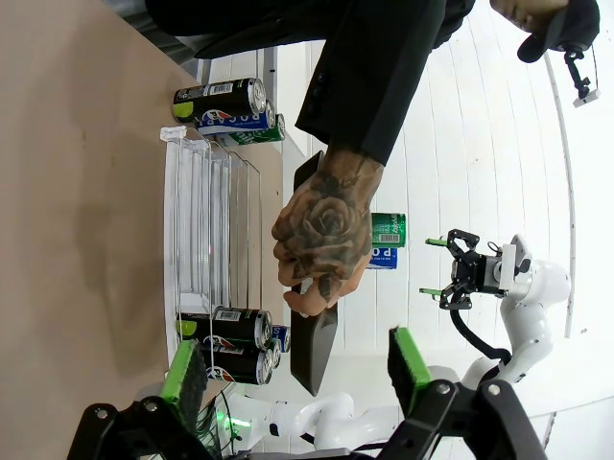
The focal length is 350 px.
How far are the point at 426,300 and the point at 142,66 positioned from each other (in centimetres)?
201.6

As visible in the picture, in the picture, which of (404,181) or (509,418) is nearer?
(509,418)

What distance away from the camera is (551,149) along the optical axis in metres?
1.926

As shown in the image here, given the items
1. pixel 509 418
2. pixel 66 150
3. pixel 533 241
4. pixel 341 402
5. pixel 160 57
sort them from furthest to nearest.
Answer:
pixel 533 241
pixel 341 402
pixel 160 57
pixel 66 150
pixel 509 418

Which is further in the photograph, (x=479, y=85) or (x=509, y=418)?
(x=479, y=85)

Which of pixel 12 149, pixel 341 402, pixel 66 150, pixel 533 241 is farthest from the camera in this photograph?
pixel 533 241

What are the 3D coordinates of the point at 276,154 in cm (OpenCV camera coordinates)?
(-8.8, -24.5, 106.2)

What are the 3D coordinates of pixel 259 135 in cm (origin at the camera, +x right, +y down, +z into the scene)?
(-8.3, -18.0, 61.9)

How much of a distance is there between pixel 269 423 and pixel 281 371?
124.7cm

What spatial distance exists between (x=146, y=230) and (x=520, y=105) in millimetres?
2435

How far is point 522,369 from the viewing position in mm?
592

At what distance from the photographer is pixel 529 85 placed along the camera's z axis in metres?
1.932

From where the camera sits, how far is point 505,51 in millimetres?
1950

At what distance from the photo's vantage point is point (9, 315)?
0.217 m

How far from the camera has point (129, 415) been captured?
9.2cm

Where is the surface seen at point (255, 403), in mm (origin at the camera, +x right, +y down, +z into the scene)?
(-154, 532, 991)

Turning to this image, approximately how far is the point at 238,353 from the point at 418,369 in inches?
15.52

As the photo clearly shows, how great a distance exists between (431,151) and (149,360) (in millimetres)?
2049

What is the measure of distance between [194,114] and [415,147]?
1858 mm

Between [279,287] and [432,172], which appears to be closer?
[279,287]

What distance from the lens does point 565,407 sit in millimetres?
1720

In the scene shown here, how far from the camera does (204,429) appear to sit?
818mm

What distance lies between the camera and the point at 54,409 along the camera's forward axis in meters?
0.250
